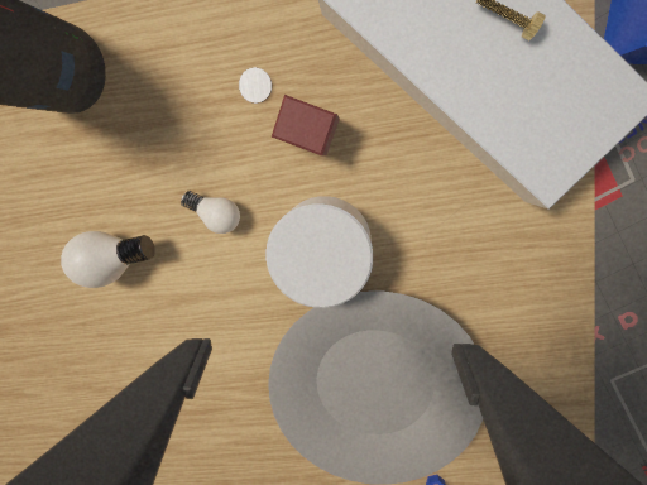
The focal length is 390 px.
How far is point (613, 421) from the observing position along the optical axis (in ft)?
0.908

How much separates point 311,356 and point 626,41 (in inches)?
10.25

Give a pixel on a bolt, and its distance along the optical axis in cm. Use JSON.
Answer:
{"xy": [516, 17], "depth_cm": 18.8}

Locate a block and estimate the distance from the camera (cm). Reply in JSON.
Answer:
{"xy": [305, 125], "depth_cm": 21.7}

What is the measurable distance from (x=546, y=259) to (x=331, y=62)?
186mm

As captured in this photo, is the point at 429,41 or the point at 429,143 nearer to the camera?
the point at 429,41

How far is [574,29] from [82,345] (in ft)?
1.235

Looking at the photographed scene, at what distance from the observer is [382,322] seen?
0.871 feet

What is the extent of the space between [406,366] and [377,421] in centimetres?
4.9

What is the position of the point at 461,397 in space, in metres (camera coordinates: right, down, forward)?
(0.095, 0.106, 0.269)

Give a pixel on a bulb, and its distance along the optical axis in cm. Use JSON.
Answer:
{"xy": [212, 211], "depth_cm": 24.4}

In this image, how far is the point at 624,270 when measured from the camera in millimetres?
253

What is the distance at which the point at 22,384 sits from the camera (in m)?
0.315

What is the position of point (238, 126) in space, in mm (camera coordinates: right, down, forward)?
(-55, -75, 253)

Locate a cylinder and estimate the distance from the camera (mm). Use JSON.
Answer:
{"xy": [320, 253], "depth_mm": 223}

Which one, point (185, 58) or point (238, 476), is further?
point (238, 476)

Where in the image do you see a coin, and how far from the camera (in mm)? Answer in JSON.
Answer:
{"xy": [255, 85], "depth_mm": 244}

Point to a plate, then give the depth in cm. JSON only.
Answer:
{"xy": [373, 389], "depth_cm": 28.2}

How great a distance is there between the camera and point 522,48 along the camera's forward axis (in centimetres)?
19.8

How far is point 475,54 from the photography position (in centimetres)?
20.0

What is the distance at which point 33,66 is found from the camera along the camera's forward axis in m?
0.199

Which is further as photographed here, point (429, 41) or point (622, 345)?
point (622, 345)

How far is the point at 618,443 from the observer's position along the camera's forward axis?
11.04 inches
